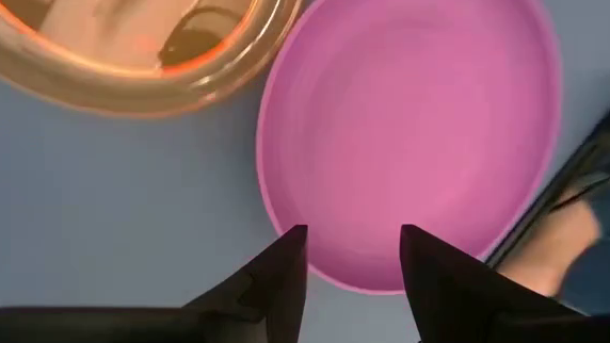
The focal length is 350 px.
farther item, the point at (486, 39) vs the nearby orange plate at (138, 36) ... the point at (486, 39)
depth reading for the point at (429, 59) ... 207 mm
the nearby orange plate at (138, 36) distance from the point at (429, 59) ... 158 mm
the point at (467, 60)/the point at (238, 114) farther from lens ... the point at (467, 60)
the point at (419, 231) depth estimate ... 99 mm
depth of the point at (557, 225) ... 271 mm
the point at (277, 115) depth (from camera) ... 179 mm
